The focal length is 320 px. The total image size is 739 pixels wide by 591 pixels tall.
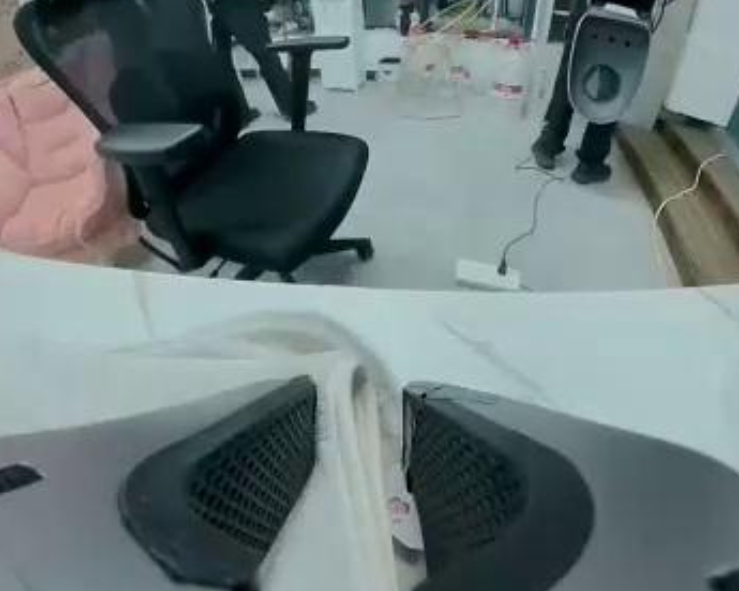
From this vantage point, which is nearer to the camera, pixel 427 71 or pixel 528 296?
pixel 528 296

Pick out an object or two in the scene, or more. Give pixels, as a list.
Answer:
- towel (234, 352)

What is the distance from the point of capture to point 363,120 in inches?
74.49

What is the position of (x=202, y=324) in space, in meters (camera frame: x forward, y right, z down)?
(0.168, -0.091, 0.018)

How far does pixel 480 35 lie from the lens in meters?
1.668

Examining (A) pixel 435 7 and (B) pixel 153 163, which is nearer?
(B) pixel 153 163

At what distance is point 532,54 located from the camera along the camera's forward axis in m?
1.534

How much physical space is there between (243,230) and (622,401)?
0.672 meters

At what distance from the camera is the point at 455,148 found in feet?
5.337

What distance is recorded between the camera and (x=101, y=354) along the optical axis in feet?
0.503

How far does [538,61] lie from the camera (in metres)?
1.550

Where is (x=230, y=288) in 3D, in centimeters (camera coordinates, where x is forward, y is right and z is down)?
(18.2, -8.1, -0.2)

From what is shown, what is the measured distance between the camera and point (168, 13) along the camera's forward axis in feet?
1.806

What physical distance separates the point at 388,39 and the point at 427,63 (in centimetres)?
45.0

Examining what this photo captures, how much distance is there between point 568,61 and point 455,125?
0.861 m

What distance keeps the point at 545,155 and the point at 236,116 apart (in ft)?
4.850

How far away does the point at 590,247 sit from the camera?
3.818 feet

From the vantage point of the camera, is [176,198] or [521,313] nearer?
[521,313]
